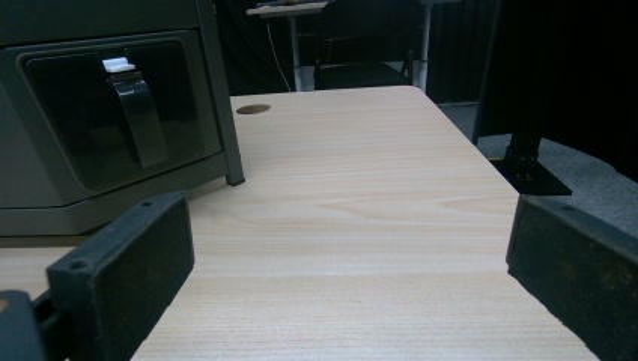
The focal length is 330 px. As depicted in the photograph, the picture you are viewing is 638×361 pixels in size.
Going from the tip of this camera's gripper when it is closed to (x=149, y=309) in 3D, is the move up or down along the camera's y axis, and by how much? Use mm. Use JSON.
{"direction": "down", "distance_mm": 22}

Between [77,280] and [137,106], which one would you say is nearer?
[77,280]

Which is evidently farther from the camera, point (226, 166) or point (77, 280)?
point (226, 166)

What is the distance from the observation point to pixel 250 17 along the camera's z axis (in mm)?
2106

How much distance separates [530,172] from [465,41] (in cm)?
120.7

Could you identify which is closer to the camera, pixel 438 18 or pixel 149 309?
pixel 149 309

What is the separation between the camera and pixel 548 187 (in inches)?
52.97

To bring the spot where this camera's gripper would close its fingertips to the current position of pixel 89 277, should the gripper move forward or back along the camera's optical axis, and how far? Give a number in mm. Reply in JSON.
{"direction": "back", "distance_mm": 57}

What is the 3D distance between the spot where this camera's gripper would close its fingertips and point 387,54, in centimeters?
207.5

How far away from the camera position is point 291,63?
2.22 metres

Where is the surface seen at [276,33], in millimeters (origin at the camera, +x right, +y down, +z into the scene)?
(-277, -958, 2127)

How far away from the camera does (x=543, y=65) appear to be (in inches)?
43.59

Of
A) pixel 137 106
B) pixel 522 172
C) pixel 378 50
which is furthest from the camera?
pixel 378 50

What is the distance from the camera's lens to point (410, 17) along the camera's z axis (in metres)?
1.45

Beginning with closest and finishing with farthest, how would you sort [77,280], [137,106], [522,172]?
[77,280] → [137,106] → [522,172]

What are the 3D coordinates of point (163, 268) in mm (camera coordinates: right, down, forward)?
(-37, 21, 78)

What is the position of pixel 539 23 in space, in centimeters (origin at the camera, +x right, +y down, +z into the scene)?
(72.3, -51.6, 106.4)

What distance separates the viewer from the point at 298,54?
6.600 feet

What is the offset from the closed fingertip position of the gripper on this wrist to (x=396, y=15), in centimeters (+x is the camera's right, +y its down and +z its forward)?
(33.2, -73.1, 131.9)

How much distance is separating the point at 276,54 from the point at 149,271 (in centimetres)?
229.6

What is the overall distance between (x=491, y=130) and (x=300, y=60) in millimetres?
1229

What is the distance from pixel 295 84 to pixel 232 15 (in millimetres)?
589

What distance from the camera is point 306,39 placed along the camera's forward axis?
200.8cm

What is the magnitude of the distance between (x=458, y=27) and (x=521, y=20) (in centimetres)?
119.7

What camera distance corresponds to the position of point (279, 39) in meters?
2.14

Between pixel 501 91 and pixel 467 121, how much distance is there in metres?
1.00

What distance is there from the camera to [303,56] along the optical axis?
206.5cm
